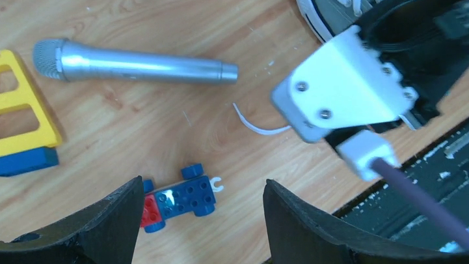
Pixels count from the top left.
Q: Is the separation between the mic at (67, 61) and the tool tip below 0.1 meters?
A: No
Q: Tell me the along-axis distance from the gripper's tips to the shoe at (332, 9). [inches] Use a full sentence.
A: To be level with the shoe at (332, 9), the gripper must still advance 10.4 inches.
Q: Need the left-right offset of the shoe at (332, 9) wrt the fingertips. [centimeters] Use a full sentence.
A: Compared with the fingertips, the shoe at (332, 9) sits off to the side by 15.3 centimeters right.
